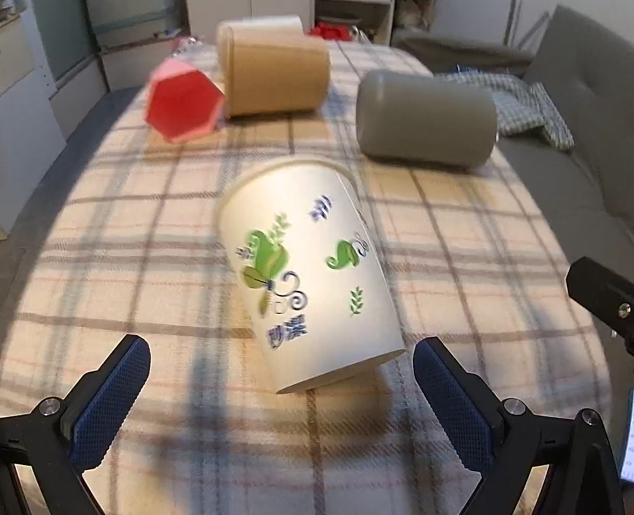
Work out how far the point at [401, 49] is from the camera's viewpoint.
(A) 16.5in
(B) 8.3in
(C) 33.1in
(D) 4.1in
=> C
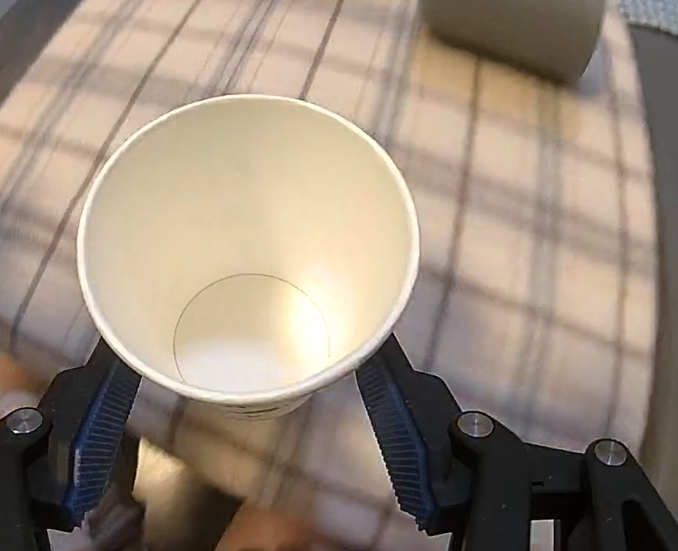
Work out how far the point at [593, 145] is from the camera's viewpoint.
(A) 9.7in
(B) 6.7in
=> A
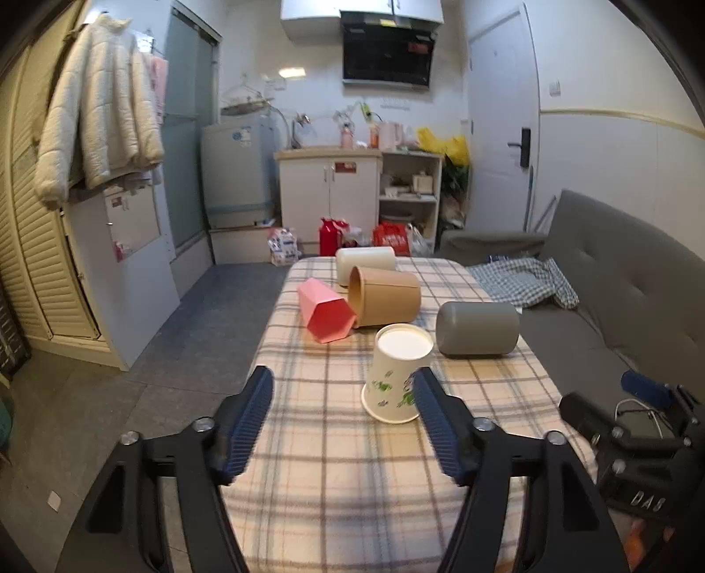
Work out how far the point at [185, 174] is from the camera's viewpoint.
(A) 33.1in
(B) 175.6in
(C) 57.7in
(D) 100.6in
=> C
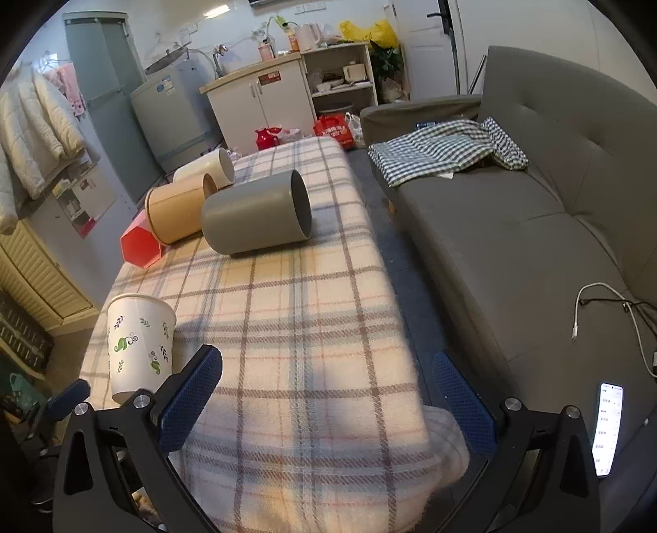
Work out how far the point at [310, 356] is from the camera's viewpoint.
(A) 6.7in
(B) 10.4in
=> A
